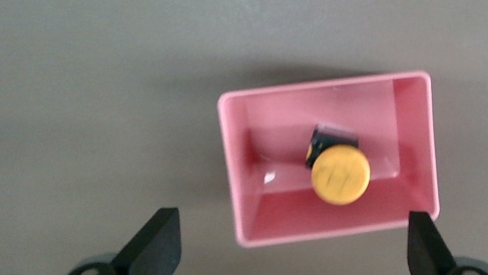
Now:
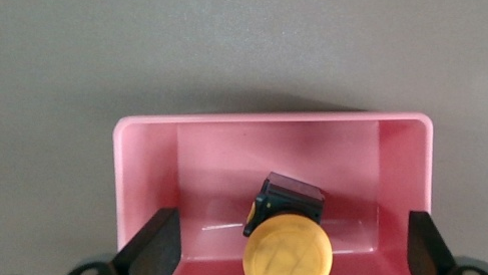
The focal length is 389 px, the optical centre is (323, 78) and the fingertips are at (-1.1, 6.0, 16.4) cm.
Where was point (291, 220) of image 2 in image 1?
[340, 149]
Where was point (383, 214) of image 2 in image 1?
[401, 148]
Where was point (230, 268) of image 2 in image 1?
[295, 194]
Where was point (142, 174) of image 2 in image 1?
[234, 132]
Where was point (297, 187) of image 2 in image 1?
[337, 133]
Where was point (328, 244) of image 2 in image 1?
[366, 163]
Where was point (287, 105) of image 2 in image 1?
[324, 74]
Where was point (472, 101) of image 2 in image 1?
[462, 58]
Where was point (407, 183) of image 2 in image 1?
[416, 124]
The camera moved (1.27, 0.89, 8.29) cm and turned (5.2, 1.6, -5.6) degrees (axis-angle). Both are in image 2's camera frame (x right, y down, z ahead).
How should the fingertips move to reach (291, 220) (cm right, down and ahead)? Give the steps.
Match in image 1: (340, 149)
Lens distortion: small
Corrected for the turn = (340, 149) rotated by (-5.2, -1.6, 5.6) degrees = (320, 187)
Shift in y = 187 - 220 = -33 px
Pixels from centre = 187 - 78 = 109 px
Depth = (focal length · move down - pixels from centre · move ahead) / shift = (389 · 0.89 - 109 · 8.29) / (-33) = (346.21 - 903.61) / (-33) = -557.4 / (-33) = 16.9 cm
Right of the camera = (x - centre x) · depth / focal length = (291 - 323) · 16.9 / 389 = -1.4 cm
Down from the camera = (y - centre y) · depth / focal length = (220 - 78) · 16.9 / 389 = 6.2 cm
Offset = (right, down, depth) - fingertips = (-1.4, 6.2, 16.9) - (-1.1, 6.0, 16.4) = (-0.3, 0.2, 0.5) cm
If I closed now, would that point be between the fingertips? yes
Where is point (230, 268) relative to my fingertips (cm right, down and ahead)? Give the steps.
Match in image 1: (295, 194)
Lens distortion: small
Corrected for the turn = (295, 194) rotated by (-5.2, -1.6, 5.6) degrees = (270, 230)
Shift in x = 270 - 230 = 40 px
Pixels from centre = 270 - 323 = -53 px
Depth = (focal length · move right - pixels from centre · move ahead) / shift = (389 · 1.27 - (-53) · 8.29) / 40 = (494.03 - (-439.37)) / 40 = 933.4 / 40 = 23.3 cm
Right of the camera = (x - centre x) · depth / focal length = (230 - 323) · 23.3 / 389 = -5.6 cm
Down from the camera = (y - centre y) · depth / focal length = (268 - 78) · 23.3 / 389 = 11.4 cm
Offset = (right, down, depth) - fingertips = (-5.6, 11.4, 23.3) - (-1.1, 6.0, 16.4) = (-4.5, 5.4, 6.9) cm
If I closed now, would that point be between the fingertips? no
